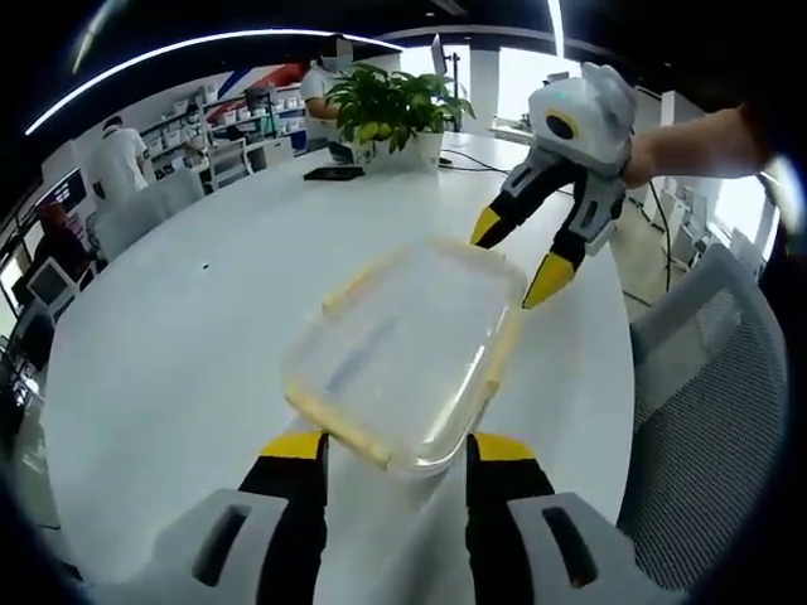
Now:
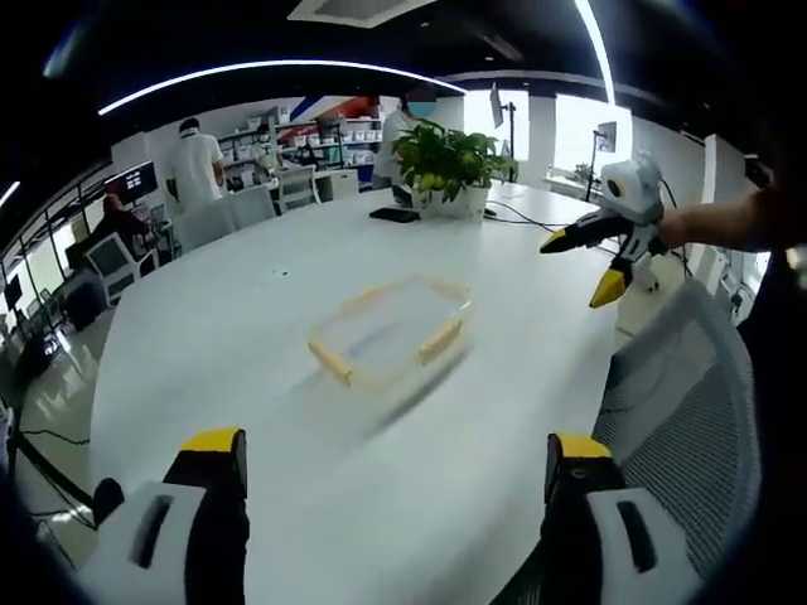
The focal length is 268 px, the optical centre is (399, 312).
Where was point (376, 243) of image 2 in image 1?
[315, 209]
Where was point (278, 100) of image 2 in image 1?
[203, 79]
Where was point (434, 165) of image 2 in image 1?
[377, 112]
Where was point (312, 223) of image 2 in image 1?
[241, 198]
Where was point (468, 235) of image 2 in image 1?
[424, 186]
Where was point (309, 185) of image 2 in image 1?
[241, 160]
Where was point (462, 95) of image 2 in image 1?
[398, 52]
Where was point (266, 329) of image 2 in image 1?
[189, 353]
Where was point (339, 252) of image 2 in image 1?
[271, 226]
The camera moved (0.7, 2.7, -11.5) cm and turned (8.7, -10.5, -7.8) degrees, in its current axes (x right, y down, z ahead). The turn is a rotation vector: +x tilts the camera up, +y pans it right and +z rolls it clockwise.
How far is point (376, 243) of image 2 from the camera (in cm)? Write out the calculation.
Same point in image 1: (315, 209)
Lens distortion: too large to triangulate
Depth by eye ≈ 64.1 cm
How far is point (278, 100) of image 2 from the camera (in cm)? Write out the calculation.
Same point in image 1: (203, 79)
Lens distortion: too large to triangulate
Depth by eye ≈ 400.2 cm
